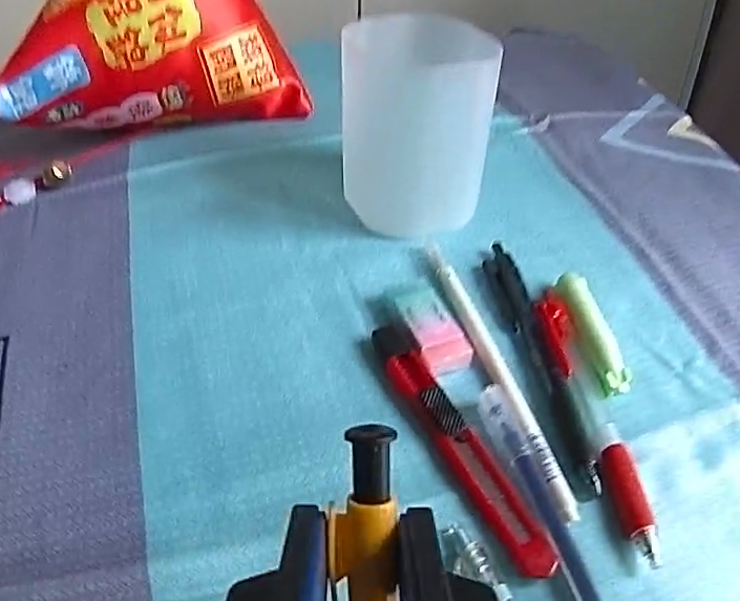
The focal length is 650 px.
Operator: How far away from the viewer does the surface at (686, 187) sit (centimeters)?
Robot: 37.5 cm
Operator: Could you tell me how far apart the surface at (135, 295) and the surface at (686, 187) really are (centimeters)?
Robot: 33.2 cm
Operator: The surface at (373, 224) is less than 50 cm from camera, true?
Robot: yep
